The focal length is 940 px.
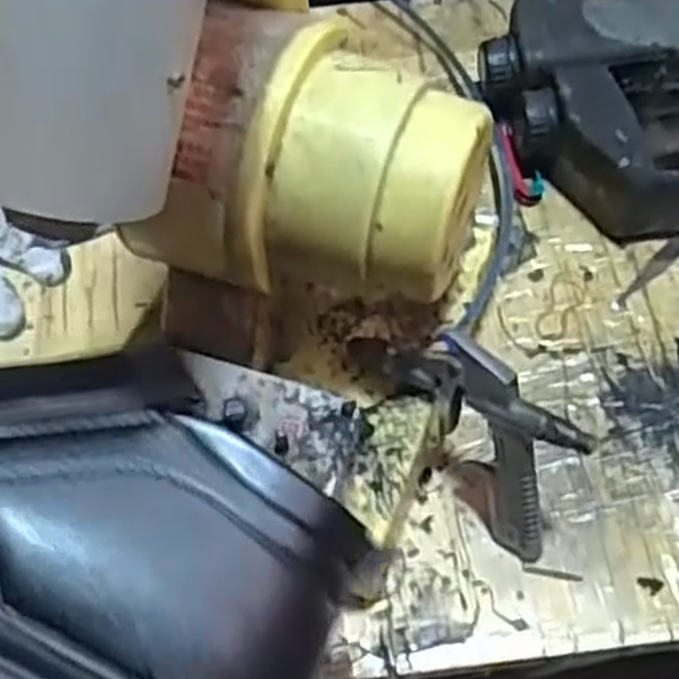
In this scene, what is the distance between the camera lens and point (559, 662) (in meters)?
0.476

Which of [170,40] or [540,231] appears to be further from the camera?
[540,231]

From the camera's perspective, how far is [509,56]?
627 millimetres

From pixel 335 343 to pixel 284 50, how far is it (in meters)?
0.172

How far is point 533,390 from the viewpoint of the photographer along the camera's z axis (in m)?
0.546

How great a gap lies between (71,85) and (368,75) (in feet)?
0.559

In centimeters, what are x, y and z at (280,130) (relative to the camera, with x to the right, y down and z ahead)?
(-2.3, -8.4, 37.8)

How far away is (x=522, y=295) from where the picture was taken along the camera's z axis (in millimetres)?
588

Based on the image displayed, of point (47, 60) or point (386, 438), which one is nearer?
point (47, 60)

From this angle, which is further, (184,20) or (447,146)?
(447,146)

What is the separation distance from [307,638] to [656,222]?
36.6cm

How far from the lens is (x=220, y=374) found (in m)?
0.469

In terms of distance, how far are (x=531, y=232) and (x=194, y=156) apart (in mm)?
297

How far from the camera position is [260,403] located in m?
0.461

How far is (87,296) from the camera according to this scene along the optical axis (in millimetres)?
600

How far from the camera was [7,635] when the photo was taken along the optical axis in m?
0.291

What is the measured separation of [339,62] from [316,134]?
0.040 m

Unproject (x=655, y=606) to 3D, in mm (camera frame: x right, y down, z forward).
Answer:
(162, 137, 479)

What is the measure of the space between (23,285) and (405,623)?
31.3cm

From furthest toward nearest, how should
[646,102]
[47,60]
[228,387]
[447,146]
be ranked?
[646,102]
[228,387]
[447,146]
[47,60]

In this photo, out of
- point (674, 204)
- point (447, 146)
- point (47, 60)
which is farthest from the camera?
point (674, 204)

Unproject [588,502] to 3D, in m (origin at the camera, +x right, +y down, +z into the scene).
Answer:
(0.136, 0.089, 0.510)

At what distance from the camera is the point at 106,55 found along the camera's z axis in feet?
0.825
